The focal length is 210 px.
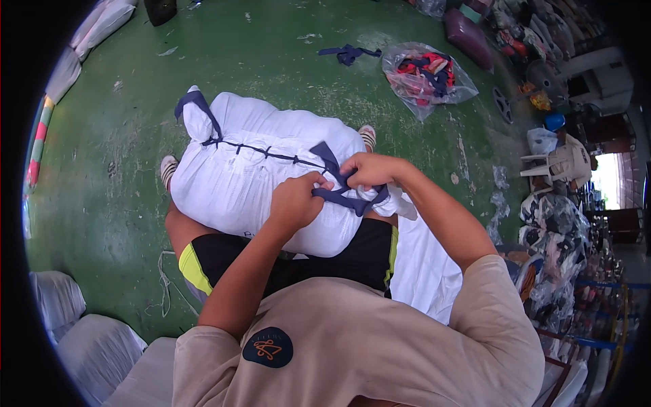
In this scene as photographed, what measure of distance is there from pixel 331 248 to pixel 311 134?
0.241 m

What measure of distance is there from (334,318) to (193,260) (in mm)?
328

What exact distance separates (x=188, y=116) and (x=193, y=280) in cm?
35.5

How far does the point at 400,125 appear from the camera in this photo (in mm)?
1198

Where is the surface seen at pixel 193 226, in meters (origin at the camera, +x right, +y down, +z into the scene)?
(-0.348, 0.041, 0.391)

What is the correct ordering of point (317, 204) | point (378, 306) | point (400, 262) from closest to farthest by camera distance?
point (378, 306) → point (317, 204) → point (400, 262)

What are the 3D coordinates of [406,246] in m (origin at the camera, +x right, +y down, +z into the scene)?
(0.344, 0.204, 1.080)

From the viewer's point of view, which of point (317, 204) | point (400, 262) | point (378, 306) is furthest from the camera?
point (400, 262)

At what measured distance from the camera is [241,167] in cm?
36.3

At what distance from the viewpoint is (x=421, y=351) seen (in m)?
0.186

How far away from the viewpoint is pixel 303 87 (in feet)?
3.330

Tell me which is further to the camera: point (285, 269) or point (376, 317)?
point (285, 269)

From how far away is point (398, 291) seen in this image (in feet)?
3.342

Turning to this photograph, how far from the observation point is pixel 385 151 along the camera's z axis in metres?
1.152

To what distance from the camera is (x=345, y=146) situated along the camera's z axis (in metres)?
0.441

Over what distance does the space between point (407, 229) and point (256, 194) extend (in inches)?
35.22

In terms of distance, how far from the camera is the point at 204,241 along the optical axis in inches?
15.93

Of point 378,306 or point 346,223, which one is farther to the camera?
point 346,223

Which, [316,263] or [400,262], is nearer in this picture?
[316,263]

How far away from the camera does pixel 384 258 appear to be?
49.1 cm

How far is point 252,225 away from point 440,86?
1464mm

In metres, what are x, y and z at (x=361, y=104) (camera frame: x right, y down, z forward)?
(0.110, -0.616, 1.121)

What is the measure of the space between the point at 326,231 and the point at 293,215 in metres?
0.110
